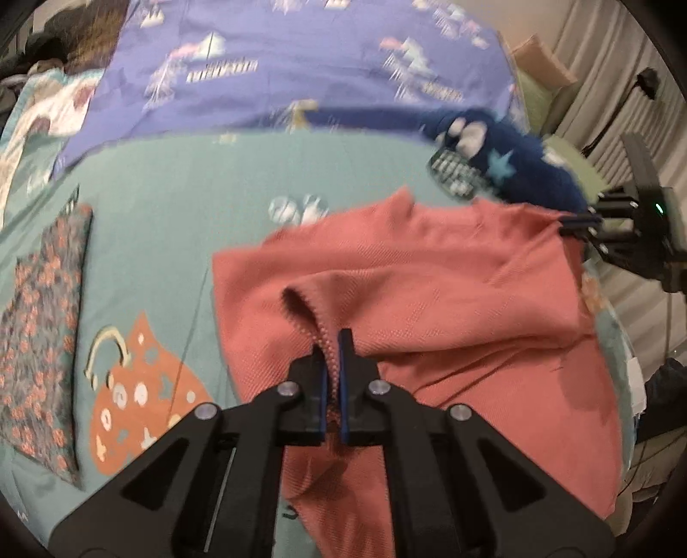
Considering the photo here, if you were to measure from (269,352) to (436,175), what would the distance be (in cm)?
28.8

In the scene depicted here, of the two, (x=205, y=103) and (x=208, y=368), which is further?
(x=205, y=103)

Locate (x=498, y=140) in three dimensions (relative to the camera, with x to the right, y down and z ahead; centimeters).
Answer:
(24.6, -19.3, 29.9)

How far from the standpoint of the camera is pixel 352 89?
484 mm

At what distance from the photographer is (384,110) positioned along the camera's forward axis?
0.468 m

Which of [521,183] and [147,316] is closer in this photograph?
[147,316]

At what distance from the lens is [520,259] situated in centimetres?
21.3

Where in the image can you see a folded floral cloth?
(43, 326)

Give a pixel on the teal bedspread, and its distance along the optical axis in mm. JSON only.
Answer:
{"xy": [172, 223], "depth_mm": 208}

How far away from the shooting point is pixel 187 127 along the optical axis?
36.6cm

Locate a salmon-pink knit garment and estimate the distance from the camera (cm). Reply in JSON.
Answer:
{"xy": [430, 292], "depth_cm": 15.9}

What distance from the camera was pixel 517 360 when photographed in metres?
0.163

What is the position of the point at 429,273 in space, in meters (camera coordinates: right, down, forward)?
(0.067, 0.002, 0.173)

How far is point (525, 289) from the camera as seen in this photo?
0.197 m

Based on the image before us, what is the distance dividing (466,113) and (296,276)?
0.419 meters

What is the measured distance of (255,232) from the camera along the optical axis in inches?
7.85

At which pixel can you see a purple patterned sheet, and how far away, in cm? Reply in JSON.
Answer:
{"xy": [301, 73], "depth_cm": 46.3}

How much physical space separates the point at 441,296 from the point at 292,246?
10.1 centimetres

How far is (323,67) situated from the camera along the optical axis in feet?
1.580

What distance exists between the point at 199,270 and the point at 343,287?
0.114 meters

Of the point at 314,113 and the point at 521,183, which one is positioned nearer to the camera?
the point at 521,183
